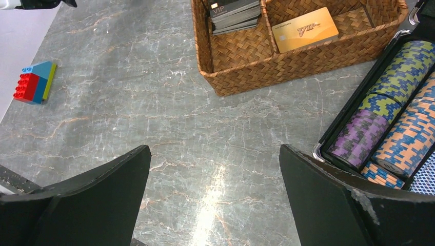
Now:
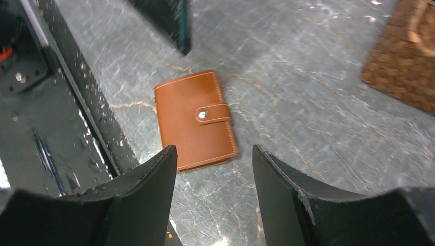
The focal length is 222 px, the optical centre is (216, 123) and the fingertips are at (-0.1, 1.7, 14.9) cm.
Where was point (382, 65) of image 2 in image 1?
[218, 83]
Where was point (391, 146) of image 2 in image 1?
[255, 119]
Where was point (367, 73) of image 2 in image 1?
[217, 91]
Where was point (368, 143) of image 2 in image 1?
[244, 127]
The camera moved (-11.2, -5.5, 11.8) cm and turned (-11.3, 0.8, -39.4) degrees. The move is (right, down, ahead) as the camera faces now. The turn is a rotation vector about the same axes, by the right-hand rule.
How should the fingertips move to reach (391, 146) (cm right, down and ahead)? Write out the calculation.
Match in image 1: (255, 119)
Lens distortion: small
With the camera's turn undone = (255, 119) rotated by (11.3, -0.8, 39.4) degrees = (261, 103)
Disparity in x = 261 - 391 = -130 px
Pixels from centre = 261 - 216 = 45 px
Depth = (focal length · move right - pixels from centre · move ahead) / disparity = (222 · (-11.2) - 45 · 11.8) / (-130) = (-2486.4 - 531) / (-130) = -3017.4 / (-130) = 23.2 cm
Right of the camera ≈ 18.5 cm
Down from the camera ≈ 2.4 cm
Offset = (right, down, depth) - fingertips = (18.5, 2.4, 23.2) - (-0.1, 1.7, 14.9) = (18.6, 0.7, 8.3) cm
Would the fingertips close on that exact spot? no
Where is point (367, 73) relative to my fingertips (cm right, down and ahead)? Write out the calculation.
Match in image 1: (217, 91)
Lens distortion: small
With the camera's turn undone = (217, 91) rotated by (11.3, -0.8, 39.4) degrees = (250, 55)
Disparity in x = 250 - 367 = -117 px
Pixels from centre = 250 - 216 = 34 px
Depth = (focal length · move right - pixels from centre · move ahead) / disparity = (222 · (-11.2) - 34 · 11.8) / (-117) = (-2486.4 - 401.2) / (-117) = -2887.6 / (-117) = 24.7 cm
Right of the camera ≈ 16.9 cm
Down from the camera ≈ -5.7 cm
Offset = (right, down, depth) - fingertips = (16.9, -5.7, 24.7) - (-0.1, 1.7, 14.9) = (17.0, -7.4, 9.8) cm
Would the fingertips close on that exact spot? no
